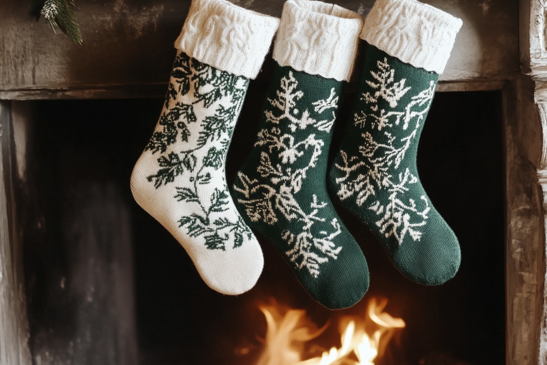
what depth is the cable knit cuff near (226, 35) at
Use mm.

1102 mm

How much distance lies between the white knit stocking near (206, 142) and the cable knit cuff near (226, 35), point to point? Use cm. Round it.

17 cm

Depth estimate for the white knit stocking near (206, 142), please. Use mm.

1149 mm

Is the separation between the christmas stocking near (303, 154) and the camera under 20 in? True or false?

false

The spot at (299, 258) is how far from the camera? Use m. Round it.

1.16 m

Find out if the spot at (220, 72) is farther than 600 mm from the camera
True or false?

true

